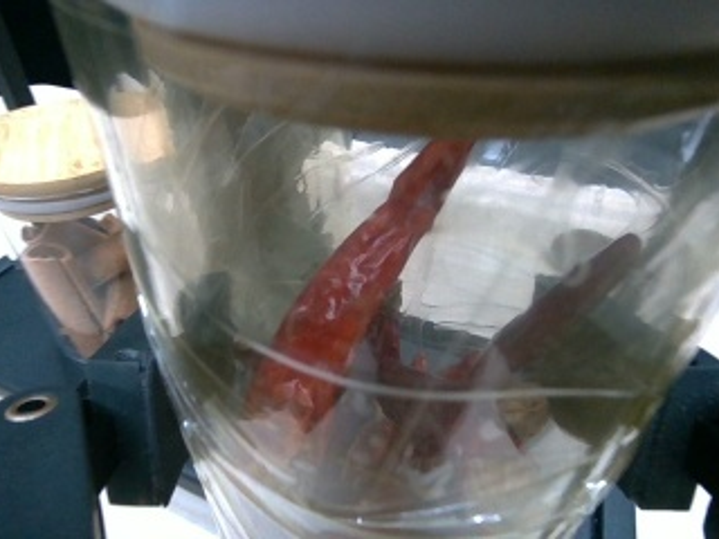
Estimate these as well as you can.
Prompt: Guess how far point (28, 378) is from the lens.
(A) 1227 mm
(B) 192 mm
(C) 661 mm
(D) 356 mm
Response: (B)

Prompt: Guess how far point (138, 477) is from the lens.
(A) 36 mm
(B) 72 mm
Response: (B)

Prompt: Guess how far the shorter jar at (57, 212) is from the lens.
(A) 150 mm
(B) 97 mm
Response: (A)

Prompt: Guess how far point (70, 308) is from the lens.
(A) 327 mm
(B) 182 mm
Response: (B)

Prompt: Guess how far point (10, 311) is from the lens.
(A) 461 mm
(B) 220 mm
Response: (B)

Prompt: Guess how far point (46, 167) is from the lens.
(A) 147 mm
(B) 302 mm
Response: (A)

